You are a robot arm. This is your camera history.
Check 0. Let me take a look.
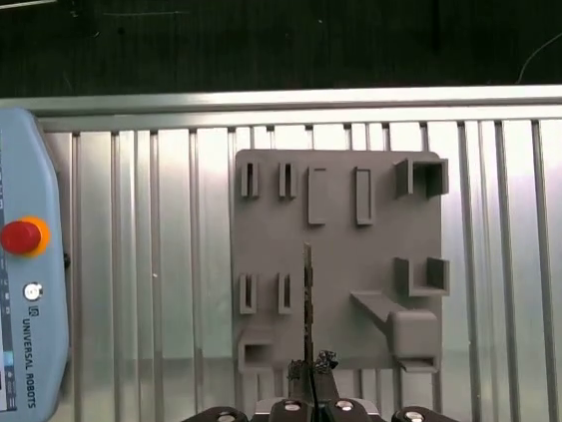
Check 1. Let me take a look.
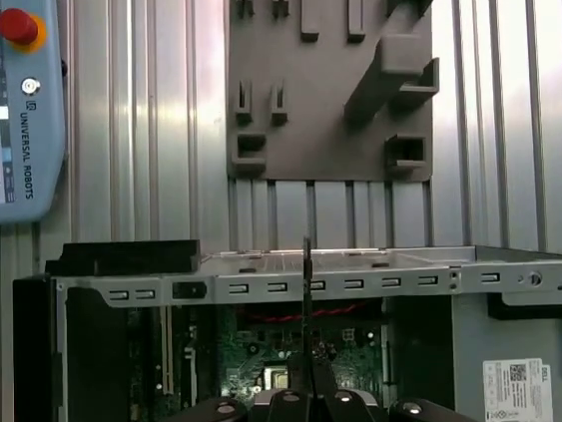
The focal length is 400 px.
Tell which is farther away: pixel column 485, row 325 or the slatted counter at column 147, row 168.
the slatted counter at column 147, row 168
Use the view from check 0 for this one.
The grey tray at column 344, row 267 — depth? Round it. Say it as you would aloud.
thirty-nine centimetres
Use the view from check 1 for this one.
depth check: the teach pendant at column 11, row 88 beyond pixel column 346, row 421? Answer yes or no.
yes
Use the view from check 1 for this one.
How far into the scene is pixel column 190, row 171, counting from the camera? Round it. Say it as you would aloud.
forty centimetres
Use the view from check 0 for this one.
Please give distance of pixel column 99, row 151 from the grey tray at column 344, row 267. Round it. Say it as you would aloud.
twenty-seven centimetres
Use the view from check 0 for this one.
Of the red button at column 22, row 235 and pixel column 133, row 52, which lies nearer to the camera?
the red button at column 22, row 235
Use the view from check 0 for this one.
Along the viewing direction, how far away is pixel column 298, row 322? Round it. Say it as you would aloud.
thirty-nine centimetres
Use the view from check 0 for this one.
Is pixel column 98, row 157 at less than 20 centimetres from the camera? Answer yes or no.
no
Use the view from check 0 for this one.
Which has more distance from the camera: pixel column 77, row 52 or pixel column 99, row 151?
pixel column 77, row 52
